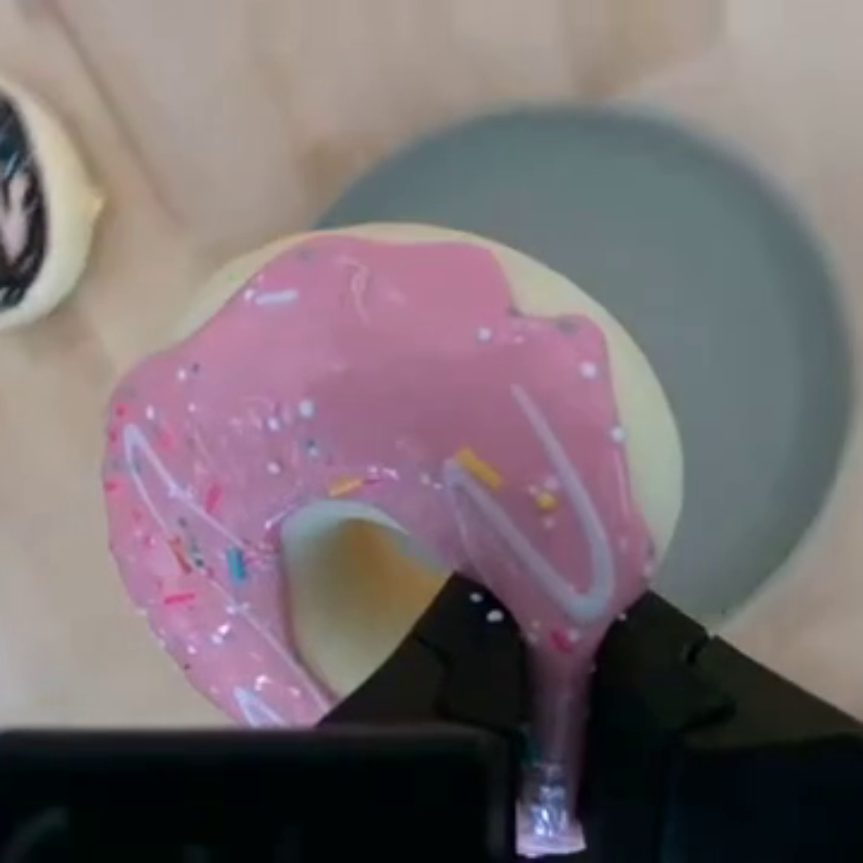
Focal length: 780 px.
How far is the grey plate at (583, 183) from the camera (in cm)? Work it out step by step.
True size ~ 18.2 cm
Opposite edges: (469, 123), (821, 503)
Size in pixels = sqrt((821 - 469)**2 + (503 - 123)**2) = 518 px
Distance from the camera = focal length * true size / size in pixels = 780 * 18.2 / 518 = 27.4 cm
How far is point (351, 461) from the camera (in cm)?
9.2
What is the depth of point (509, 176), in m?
0.252
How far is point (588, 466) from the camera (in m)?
0.083
